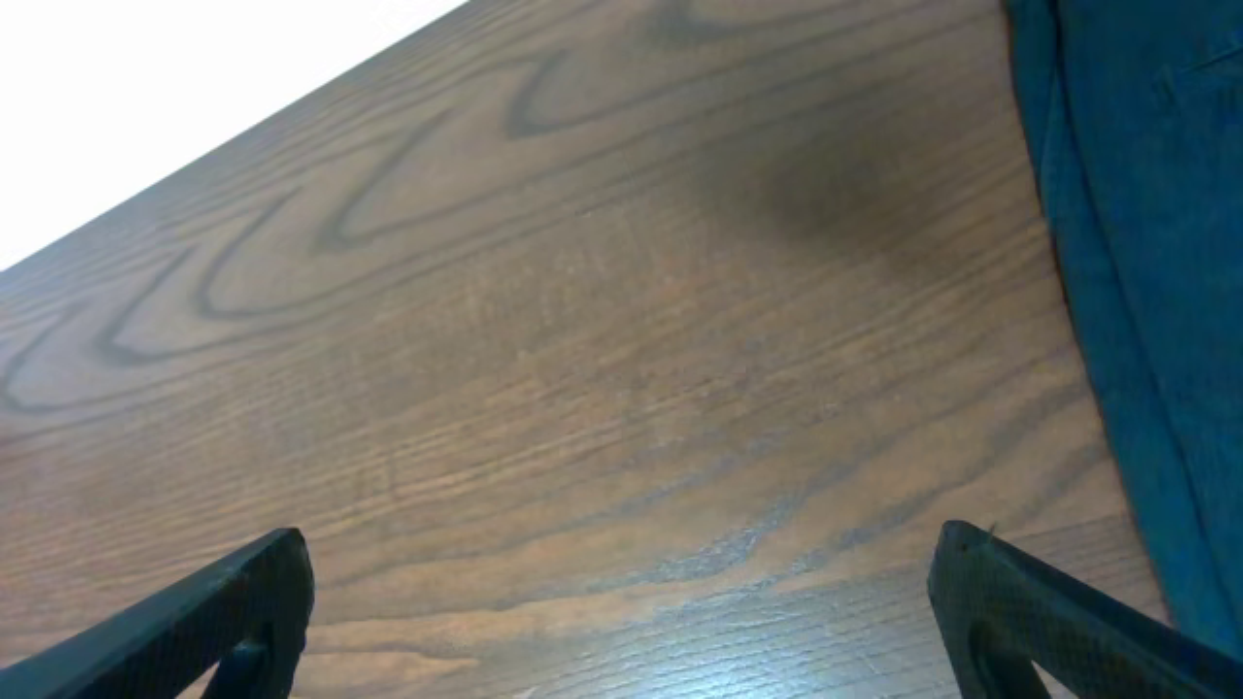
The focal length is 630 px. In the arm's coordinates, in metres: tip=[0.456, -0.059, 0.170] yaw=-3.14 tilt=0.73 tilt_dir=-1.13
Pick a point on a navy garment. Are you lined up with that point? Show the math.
Navy garment: at (1129, 66)
Where the gripper would land, going straight down: (770, 521)
Error right in the image ≈ 0.139 m
Error up in the image ≈ 0.168 m
Image right, in the arm's axes = (cos(yaw), sin(yaw)) = (cos(-3.14), sin(-3.14)) = (-1.000, -0.002)
Image up, in the arm's axes = (-sin(yaw), cos(yaw)) = (0.002, -1.000)
Move = error right × image right + error up × image up = 0.139 × (-1.000, -0.002) + 0.168 × (0.002, -1.000) = (-0.139, -0.168) m
Goal = tip + move = (0.456, -0.059) + (-0.139, -0.168) = (0.317, -0.227) m
Distance to move = √((-0.139)² + (-0.168)²) = 0.218 m
Lined up (within 0.02 m)? 0.218 ≥ 0.02, so no
